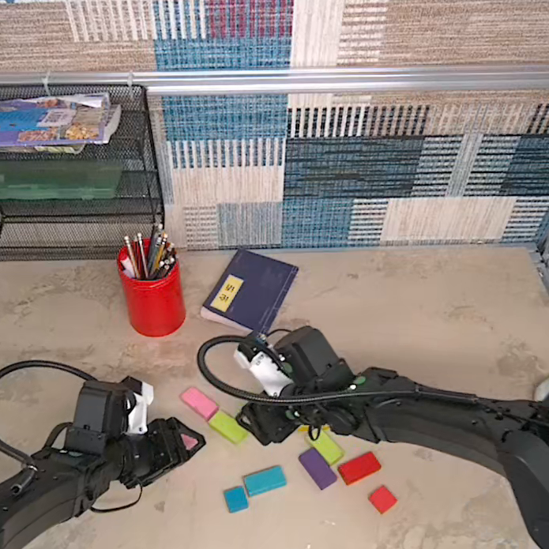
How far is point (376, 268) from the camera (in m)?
1.205
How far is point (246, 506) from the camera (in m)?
0.906
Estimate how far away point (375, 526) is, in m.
0.880
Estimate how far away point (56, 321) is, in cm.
114.3
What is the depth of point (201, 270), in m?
1.209
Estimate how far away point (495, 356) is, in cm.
107.3
